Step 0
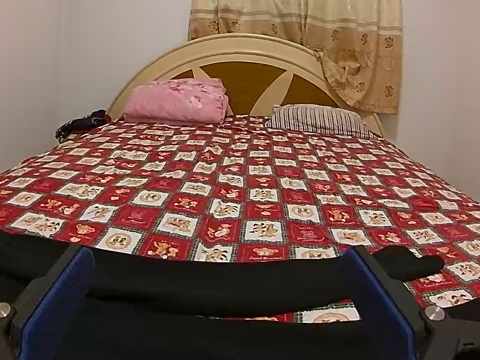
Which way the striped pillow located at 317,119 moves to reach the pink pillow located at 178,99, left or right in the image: left.
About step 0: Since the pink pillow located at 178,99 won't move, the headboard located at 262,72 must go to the left in the image to meet it.
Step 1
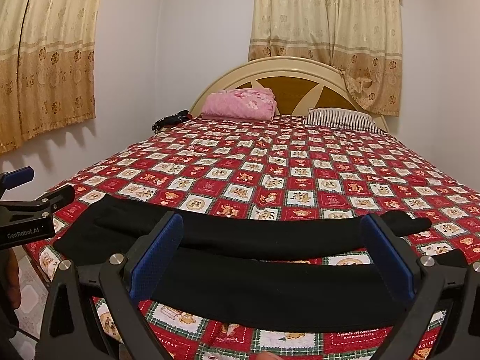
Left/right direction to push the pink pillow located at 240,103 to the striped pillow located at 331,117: right.
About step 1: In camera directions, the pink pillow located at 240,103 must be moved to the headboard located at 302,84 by 20.6 inches to the right, 9.1 inches up and 9.3 inches forward.
